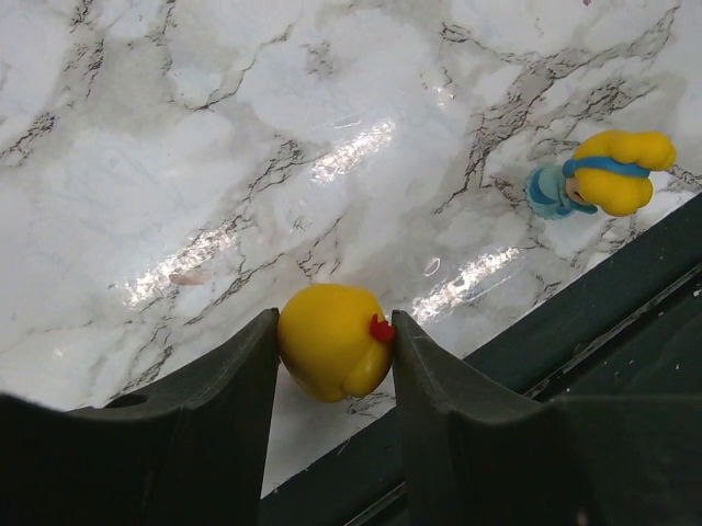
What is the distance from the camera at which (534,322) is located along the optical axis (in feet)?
0.636

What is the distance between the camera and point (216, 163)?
0.572ft

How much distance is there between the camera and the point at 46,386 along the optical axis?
16.3cm

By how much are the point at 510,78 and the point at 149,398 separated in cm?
19.2

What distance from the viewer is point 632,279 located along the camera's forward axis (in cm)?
20.2

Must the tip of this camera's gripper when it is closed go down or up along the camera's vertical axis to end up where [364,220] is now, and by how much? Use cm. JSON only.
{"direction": "up", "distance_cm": 3.9}

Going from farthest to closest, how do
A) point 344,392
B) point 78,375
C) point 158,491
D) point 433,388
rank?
point 78,375
point 344,392
point 433,388
point 158,491

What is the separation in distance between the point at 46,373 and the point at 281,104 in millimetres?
141

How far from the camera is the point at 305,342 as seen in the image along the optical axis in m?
0.125

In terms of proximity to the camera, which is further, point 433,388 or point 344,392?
point 344,392

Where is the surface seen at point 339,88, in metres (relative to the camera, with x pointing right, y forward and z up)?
(-0.006, 0.182, 0.077)

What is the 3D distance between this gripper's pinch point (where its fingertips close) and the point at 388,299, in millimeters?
40

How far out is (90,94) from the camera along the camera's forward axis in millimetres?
168

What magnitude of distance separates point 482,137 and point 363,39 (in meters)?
0.067

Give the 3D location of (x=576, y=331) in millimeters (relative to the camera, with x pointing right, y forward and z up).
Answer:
(103, 198, -29)

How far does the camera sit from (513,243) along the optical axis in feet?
0.628

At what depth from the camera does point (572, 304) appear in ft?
0.646

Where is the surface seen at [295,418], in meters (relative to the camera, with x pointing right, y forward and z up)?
(-0.024, 0.176, -0.062)

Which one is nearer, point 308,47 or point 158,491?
point 158,491

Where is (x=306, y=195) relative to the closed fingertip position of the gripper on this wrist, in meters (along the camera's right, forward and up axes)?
(-0.013, 0.030, 0.049)

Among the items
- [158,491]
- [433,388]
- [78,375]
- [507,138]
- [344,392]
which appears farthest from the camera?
[507,138]

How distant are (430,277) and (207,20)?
0.142 meters

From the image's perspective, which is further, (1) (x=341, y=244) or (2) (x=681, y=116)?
(2) (x=681, y=116)

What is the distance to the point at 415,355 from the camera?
0.336ft

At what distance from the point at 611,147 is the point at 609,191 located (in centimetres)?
1.5

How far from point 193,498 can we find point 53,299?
0.132 meters

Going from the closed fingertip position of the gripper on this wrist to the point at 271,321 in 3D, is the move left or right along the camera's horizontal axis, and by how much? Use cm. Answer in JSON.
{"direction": "left", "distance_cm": 2.0}
